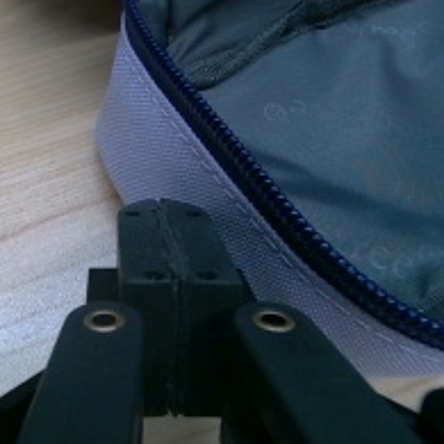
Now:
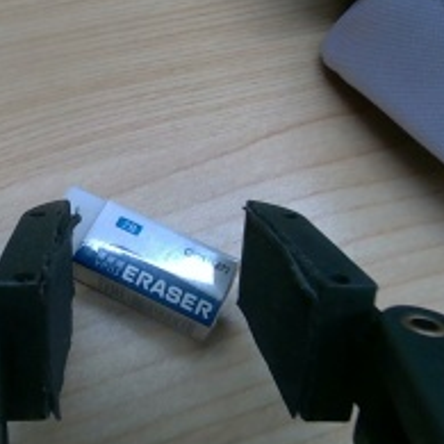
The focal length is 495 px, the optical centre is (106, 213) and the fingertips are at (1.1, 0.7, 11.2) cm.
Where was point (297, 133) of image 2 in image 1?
[33, 234]
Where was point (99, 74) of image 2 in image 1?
out of view
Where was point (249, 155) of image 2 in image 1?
out of view
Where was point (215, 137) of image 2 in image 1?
out of view
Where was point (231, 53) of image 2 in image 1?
out of view
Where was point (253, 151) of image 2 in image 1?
out of view
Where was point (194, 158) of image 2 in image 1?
out of view
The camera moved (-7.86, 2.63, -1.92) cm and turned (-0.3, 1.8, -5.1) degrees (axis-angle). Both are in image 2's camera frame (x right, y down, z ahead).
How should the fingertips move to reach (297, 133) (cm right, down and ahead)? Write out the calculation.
Match in image 1: (33, 234)
Lens distortion: small
With the camera's turn undone = (33, 234) rotated by (0.3, -1.8, 5.1) degrees = (16, 224)
Disparity in x = 16 - 297 = -281 px
Pixels from centre = 16 - 106 = -90 px
Depth = (focal length * move right - pixels from centre * move ahead) / disparity = (495 * (-7.86) - (-90) * (-1.92)) / (-281) = (-3890.7 - 172.8) / (-281) = -4063.5 / (-281) = 14.5 cm
Right of the camera = (x - centre x) * depth / focal length = (297 - 106) * 14.5 / 495 = 5.6 cm
Down from the camera = (y - centre y) * depth / focal length = (133 - 213) * 14.5 / 495 = -2.3 cm
Offset = (right, down, depth) - fingertips = (5.6, -2.3, 14.5) - (1.1, 0.7, 11.2) = (4.5, -3.0, 3.3) cm
Between the fingers? no
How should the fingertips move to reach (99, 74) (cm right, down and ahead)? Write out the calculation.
Match in image 1: out of view, so can't triangulate
Estimated depth ~ 15.1 cm
Right of the camera = (x - centre x) * depth / focal length = (99 - 106) * 15.1 / 495 = -0.2 cm
Down from the camera = (y - centre y) * depth / focal length = (74 - 213) * 15.1 / 495 = -4.2 cm
Offset = (right, down, depth) - fingertips = (-0.2, -4.2, 15.1) - (1.1, 0.7, 11.2) = (-1.3, -4.9, 3.9) cm
Between the fingers? no
